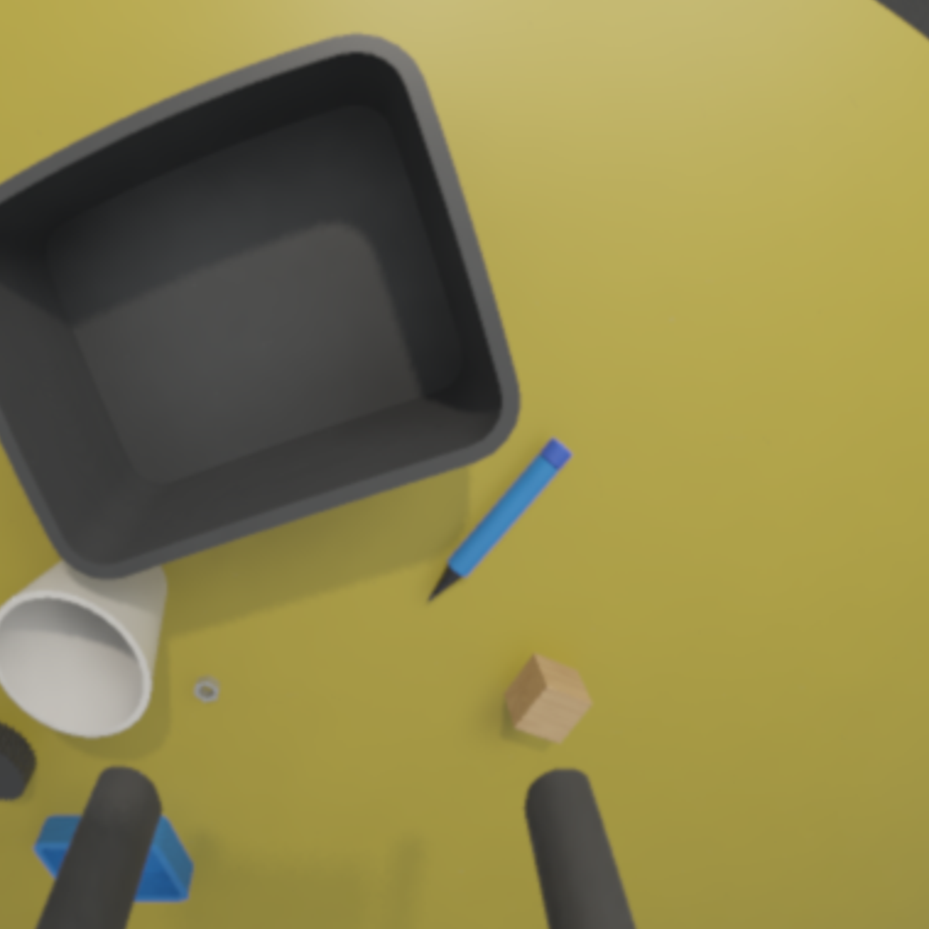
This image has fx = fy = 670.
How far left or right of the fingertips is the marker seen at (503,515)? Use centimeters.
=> 6.6 cm right.
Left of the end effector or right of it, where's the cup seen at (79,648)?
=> Left.
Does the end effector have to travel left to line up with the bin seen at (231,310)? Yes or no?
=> Yes.
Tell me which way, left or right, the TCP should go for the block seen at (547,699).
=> Right.
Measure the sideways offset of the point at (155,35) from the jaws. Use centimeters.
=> 8.9 cm left.
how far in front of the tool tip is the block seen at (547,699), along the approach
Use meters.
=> 0.175 m.
